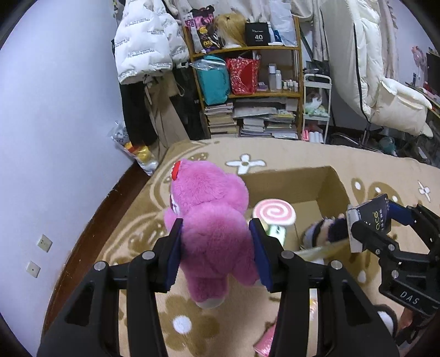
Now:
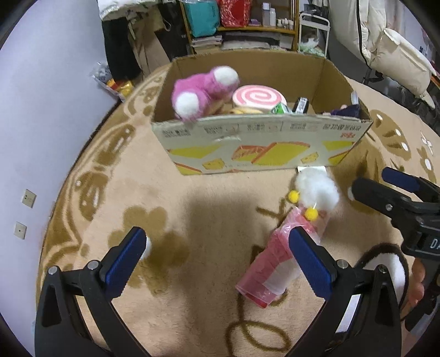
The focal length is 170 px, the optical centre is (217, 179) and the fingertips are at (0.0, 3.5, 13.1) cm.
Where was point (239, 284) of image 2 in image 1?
[255, 346]
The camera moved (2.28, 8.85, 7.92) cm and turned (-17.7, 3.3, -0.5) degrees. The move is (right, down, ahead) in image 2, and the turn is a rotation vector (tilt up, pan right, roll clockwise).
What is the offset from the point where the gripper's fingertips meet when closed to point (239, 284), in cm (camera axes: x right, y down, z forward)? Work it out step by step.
Same point in image 1: (255, 346)
Lens distortion: too large to triangulate
Depth by eye ≈ 15.3 cm
Right of the camera ≈ 2.2 cm
Down from the camera ≈ 11.1 cm
From the fingertips = (right, down, depth) − fingertips = (2.2, 11.1, 15.3) − (0.0, 3.5, 13.1) = (2.2, 7.6, 2.2) cm
Between the fingers? no
